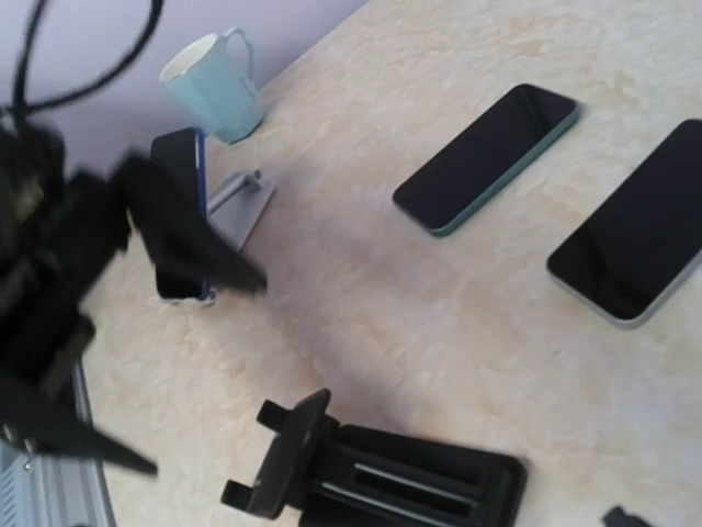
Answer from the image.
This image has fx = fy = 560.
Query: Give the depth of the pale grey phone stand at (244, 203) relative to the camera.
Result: Approx. 0.533 meters
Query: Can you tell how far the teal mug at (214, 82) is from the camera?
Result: Approx. 0.581 meters
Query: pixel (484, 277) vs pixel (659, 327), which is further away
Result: Pixel (484, 277)
